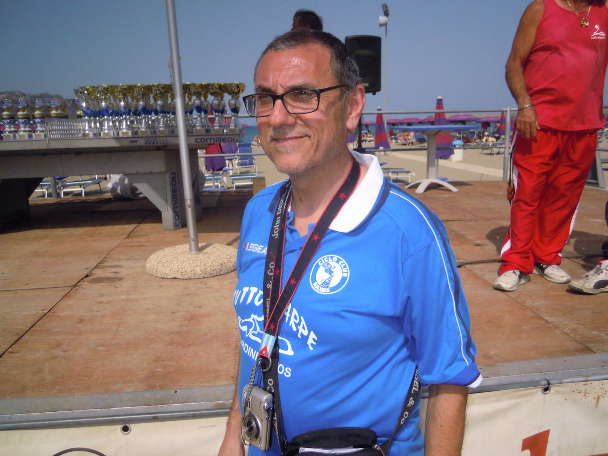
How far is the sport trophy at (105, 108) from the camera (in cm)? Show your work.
Opposite edges: (104, 85), (108, 137)
Real size: about 41.3 cm
Size in pixels = sqrt((108 - 104)^2 + (137 - 85)^2) = 52 px
Focal length: about 490 px
Distance from the camera = focal length * real size / size in pixels = 490 * 41.3 / 52 = 389.2 cm
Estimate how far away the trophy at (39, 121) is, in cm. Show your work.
Opposite edges: (38, 98), (40, 138)
Real size: about 30.1 cm
Size in pixels = sqrt((40 - 38)^2 + (138 - 98)^2) = 40 px
Distance from the camera = focal length * real size / size in pixels = 490 * 30.1 / 40 = 368.7 cm
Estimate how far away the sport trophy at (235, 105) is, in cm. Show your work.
Opposite edges: (238, 82), (230, 128)
Real size: about 37.6 cm
Size in pixels = sqrt((238 - 230)^2 + (128 - 82)^2) = 47 px
Distance from the camera = focal length * real size / size in pixels = 490 * 37.6 / 47 = 392.0 cm
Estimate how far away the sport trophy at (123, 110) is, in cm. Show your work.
Opposite edges: (122, 85), (125, 136)
Real size: about 39.4 cm
Size in pixels = sqrt((125 - 122)^2 + (136 - 85)^2) = 51 px
Distance from the camera = focal length * real size / size in pixels = 490 * 39.4 / 51 = 378.5 cm
